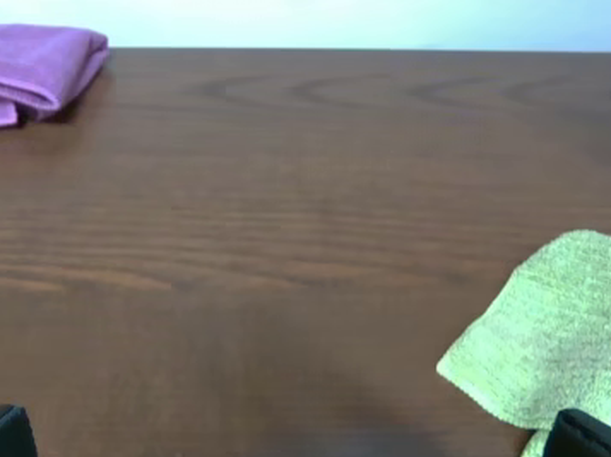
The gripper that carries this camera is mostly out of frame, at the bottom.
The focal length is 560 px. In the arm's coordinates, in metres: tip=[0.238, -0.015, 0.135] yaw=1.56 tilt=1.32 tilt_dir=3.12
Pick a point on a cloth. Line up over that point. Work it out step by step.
Cloth: at (0, 69)
Going straight down, the gripper lands: below the image
Gap right in the image: about -0.221 m
Gap up in the image: about 0.369 m
Image right, in the arm's axes = (cos(yaw), sin(yaw)) = (cos(1.56), sin(1.56)) = (0.011, 1.000)
Image up, in the arm's axes = (-sin(yaw), cos(yaw)) = (-1.000, 0.011)
Move = gap right * image right + gap up * image up = -0.221 * (0.011, 1.000) + 0.369 * (-1.000, 0.011) = (-0.371, -0.217) m
Target = tip + move = (0.238, -0.015) + (-0.371, -0.217) = (-0.133, -0.232) m
Length of the move = sqrt((-0.371)^2 + (-0.217)^2) = 0.430 m
Lined up already (within 0.02 m)? 0.430 >= 0.02, so no
